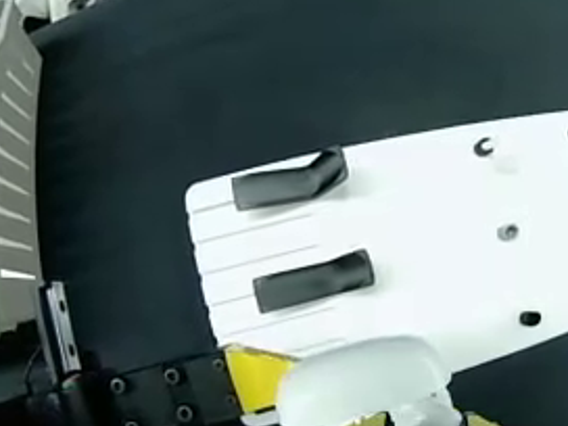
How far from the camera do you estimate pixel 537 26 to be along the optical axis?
29.8 cm

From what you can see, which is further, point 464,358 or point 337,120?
point 337,120

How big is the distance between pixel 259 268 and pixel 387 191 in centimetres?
9.4

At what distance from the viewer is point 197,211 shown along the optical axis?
11.26 inches

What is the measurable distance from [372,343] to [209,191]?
0.20m

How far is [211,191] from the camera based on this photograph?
0.29 metres

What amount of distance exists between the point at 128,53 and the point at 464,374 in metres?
0.35

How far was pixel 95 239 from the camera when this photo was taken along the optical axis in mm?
300

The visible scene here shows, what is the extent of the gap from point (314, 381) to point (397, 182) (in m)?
0.20

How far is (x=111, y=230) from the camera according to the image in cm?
29.9

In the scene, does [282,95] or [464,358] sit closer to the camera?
[464,358]

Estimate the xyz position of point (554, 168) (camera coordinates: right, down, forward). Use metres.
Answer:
(0.188, -0.036, 0.268)

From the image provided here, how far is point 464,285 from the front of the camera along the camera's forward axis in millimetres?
261

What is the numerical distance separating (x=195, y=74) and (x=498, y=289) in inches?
10.34

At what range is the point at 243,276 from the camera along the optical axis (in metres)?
0.28

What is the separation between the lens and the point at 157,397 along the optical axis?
0.13 m

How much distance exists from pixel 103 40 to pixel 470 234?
0.33 m

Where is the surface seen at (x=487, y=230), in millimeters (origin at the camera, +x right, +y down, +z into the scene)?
(132, 11, 265)

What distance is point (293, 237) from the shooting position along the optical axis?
0.28 meters

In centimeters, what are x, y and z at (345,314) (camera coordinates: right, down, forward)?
(3.7, 6.2, 26.5)
